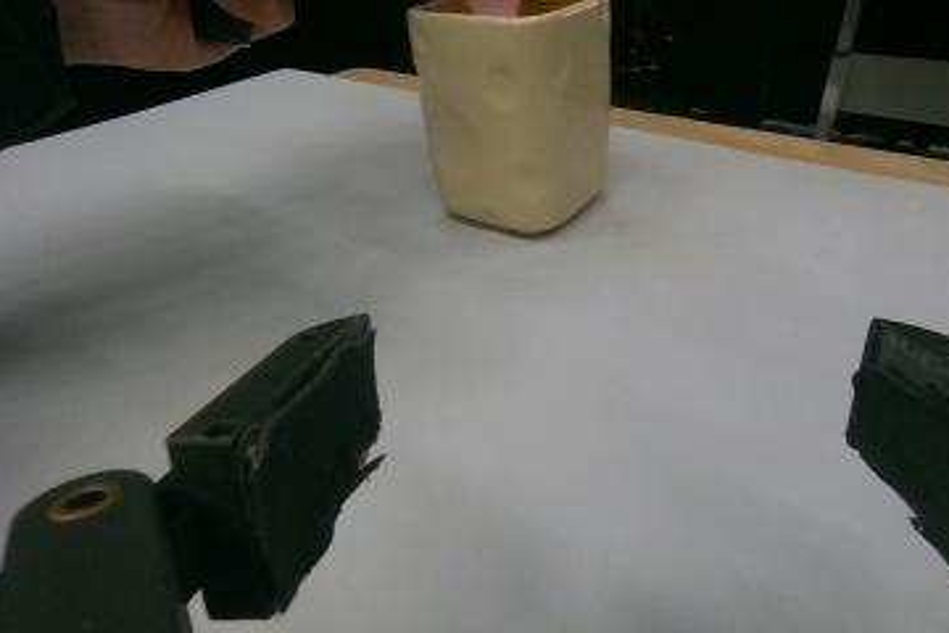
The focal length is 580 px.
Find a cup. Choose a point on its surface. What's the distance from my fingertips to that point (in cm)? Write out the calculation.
Where the fingertips would meet: pixel (600, 349), depth ~ 11.2 cm
Cup: pixel (515, 112), depth ~ 26.8 cm
Forward = object depth - fingertip depth = 26.8 - 11.2 = 15.6 cm
Right of the fingertips ~ -2.8 cm
Down from the fingertips ~ -10.2 cm
Distance = sqrt(forward**2 + right**2 + down**2) = sqrt(15.6**2 + (-2.8)**2 + (-10.2)**2) = 18.8 cm
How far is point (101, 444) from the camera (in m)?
0.210
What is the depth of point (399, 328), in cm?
25.7
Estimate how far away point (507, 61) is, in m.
0.256
